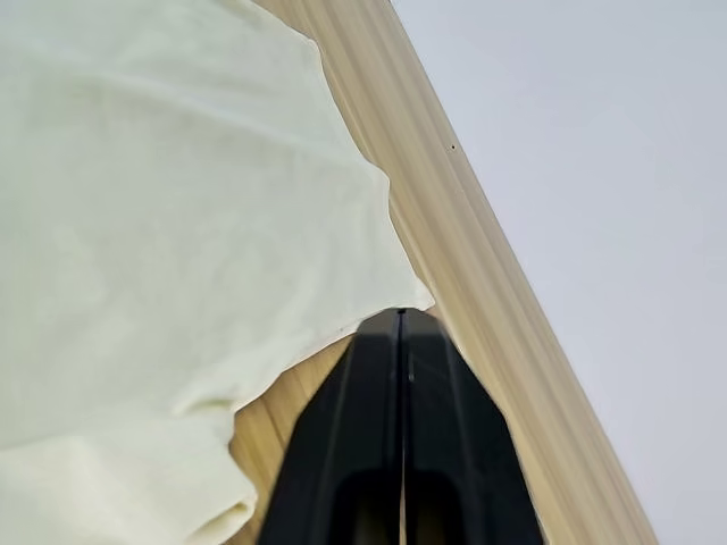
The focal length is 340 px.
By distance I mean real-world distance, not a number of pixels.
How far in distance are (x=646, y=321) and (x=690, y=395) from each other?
11.2cm

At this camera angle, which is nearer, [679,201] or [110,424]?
[110,424]

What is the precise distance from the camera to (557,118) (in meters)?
0.471

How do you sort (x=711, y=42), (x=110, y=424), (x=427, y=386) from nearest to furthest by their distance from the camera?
(x=427, y=386)
(x=110, y=424)
(x=711, y=42)

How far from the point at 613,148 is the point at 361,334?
0.533 metres

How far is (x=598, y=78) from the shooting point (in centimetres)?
44.3

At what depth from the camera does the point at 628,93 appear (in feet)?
1.421

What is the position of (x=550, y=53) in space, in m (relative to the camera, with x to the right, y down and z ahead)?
(0.240, -0.318, 0.459)

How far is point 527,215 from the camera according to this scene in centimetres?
50.2

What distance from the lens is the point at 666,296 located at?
45.2 centimetres

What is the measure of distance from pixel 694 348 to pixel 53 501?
622mm

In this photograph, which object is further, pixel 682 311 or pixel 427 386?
pixel 682 311

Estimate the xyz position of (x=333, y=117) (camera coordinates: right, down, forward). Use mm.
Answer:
(-35, -166, 329)

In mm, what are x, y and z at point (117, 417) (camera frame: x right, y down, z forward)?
(-89, 44, 121)

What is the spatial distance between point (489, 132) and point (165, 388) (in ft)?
1.729

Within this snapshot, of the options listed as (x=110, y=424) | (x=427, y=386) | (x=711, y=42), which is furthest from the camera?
(x=711, y=42)

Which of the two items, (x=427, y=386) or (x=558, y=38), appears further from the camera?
(x=558, y=38)

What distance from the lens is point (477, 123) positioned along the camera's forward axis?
513 millimetres

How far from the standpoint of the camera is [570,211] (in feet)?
1.578

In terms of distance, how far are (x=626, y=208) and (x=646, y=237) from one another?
0.046 m

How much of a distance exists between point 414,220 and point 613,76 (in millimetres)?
335

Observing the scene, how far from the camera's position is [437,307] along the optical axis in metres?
0.344

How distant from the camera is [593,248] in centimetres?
47.6
